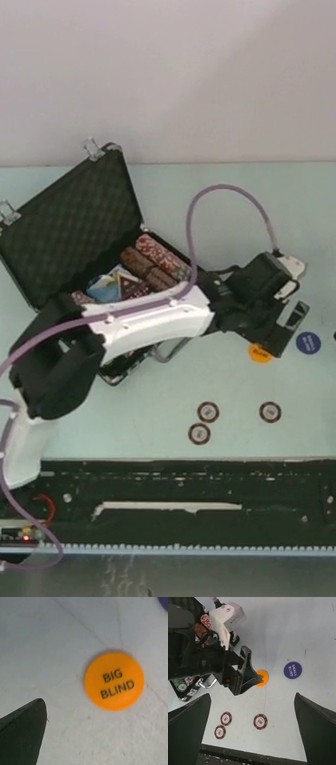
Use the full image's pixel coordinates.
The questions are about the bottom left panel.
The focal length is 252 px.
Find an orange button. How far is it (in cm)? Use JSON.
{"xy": [114, 681], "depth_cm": 20.5}
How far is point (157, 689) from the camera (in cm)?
21.4
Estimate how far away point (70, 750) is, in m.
0.217
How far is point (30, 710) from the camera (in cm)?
12.4
